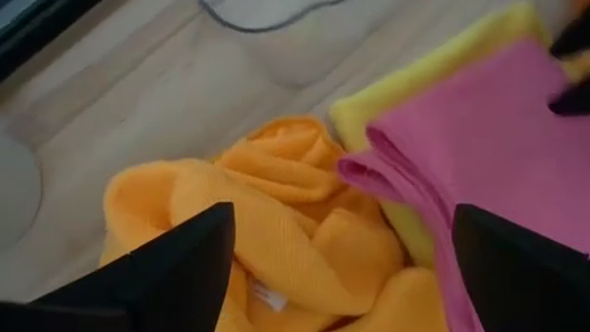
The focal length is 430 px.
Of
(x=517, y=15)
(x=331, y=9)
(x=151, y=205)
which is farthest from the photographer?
(x=331, y=9)

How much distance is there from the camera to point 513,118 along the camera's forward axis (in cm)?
22.4

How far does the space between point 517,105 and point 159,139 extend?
0.733 ft

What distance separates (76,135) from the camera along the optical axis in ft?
0.987

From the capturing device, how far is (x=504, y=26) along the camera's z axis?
24.7 cm

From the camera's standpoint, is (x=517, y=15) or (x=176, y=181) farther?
(x=517, y=15)

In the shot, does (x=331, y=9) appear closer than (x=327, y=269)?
No

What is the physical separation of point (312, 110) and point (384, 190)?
0.083 meters

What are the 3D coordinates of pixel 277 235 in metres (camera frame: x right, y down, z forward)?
(-0.008, 0.034, 0.210)

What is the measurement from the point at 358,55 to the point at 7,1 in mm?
265

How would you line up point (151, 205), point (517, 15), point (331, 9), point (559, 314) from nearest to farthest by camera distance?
1. point (559, 314)
2. point (151, 205)
3. point (517, 15)
4. point (331, 9)

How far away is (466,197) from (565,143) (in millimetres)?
63

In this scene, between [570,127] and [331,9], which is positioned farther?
[331,9]

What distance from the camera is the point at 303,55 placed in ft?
0.941

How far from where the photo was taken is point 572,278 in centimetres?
6.6

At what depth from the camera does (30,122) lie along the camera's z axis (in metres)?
0.305

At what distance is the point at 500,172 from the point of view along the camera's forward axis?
22.0 cm

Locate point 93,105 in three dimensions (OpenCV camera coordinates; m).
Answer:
(-0.140, -0.042, 0.301)

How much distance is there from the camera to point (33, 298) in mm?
286

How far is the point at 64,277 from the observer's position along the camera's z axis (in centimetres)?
28.8

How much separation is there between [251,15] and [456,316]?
23.0 cm

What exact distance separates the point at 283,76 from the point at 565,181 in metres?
0.180

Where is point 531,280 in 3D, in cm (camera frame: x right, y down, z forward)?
(4.3, 2.0, 7.4)
